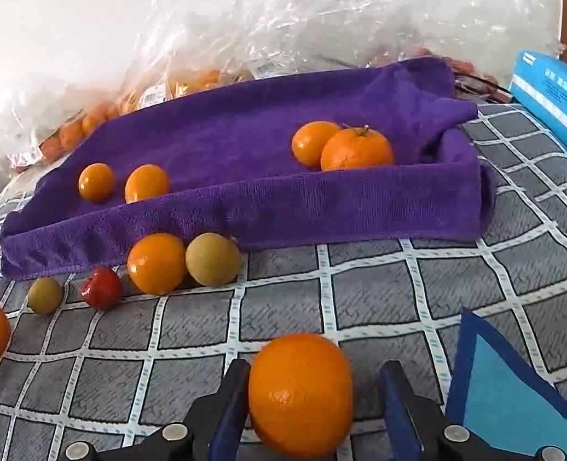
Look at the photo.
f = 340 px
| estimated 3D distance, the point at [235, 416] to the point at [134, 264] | 10.5 centimeters |
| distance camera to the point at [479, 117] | 25.9 centimeters |
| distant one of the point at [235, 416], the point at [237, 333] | the point at [237, 333] |
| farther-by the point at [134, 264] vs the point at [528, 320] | 4.7 centimeters |
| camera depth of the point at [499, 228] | 15.7 centimeters |
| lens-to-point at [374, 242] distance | 16.6 centimeters |
